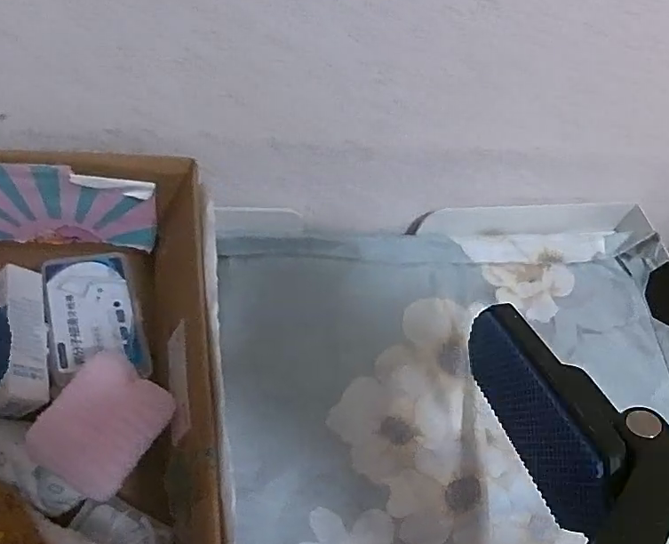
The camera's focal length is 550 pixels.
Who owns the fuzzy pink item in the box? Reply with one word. Unknown
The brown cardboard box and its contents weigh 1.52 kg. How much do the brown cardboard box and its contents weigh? 1.52 kg
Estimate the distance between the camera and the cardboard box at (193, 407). 27.3 cm
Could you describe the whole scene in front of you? An open brown cardboard box on the left holds several small items, including a fuzzy pink one and a clear case with a printed label. To its right is a light-blue surface with a pattern of pale flowers, and part of my black and blue gripper reaches in over it. A plain pale wall fills the background.
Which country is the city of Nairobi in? Kenya
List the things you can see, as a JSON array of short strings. ["brown cardboard box", "fuzzy pink item", "clear plastic case with a printed label", "white packet", "pink and teal striped piece", "light-blue floral cloth", "black and blue gripper finger", "pale wall"]
